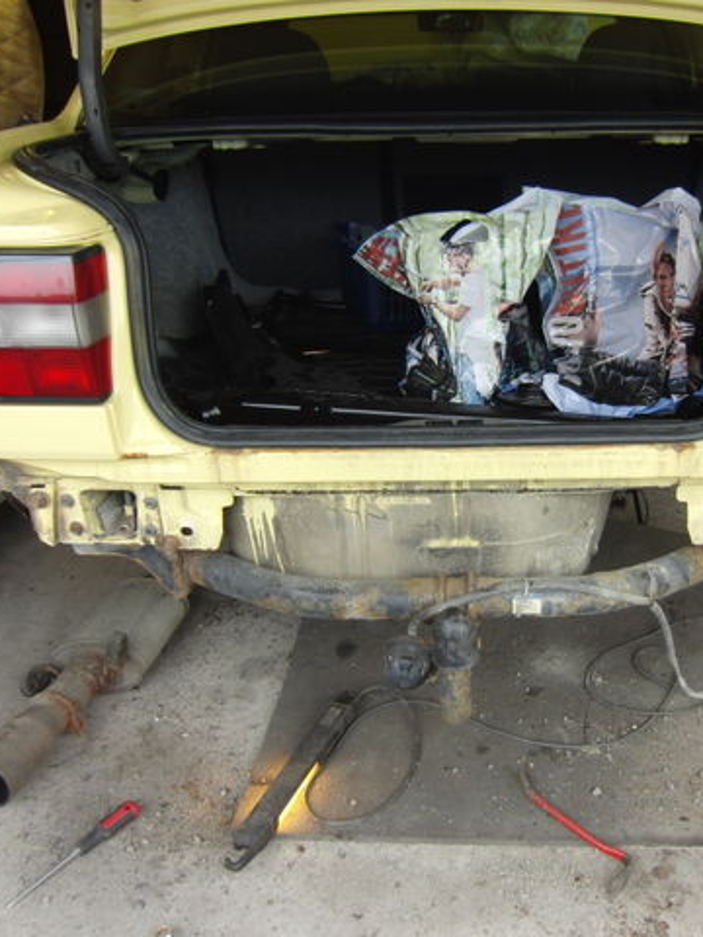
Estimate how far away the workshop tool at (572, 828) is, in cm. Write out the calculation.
Opposite edges: (526, 766), (627, 884)
Actual size across the line of sight ≈ 25.4 cm
Size in the image = sqrt((627 - 526)^2 + (884 - 766)^2) = 155 px
Focal length ≈ 870 px
Depth = focal length * actual size / size in the image = 870 * 25.4 / 155 = 142.6 cm
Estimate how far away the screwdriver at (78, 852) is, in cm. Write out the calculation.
Opposite edges: (8, 906), (139, 802)
Actual size across the line of sight ≈ 26.3 cm
Size in the image = sqrt((139 - 8)^2 + (906 - 802)^2) = 167 px
Depth = focal length * actual size / size in the image = 870 * 26.3 / 167 = 137.0 cm
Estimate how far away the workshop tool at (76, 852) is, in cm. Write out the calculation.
Opposite edges: (8, 906), (139, 801)
Actual size across the line of sight ≈ 26.1 cm
Size in the image = sqrt((139 - 8)^2 + (906 - 801)^2) = 168 px
Depth = focal length * actual size / size in the image = 870 * 26.1 / 168 = 135.2 cm
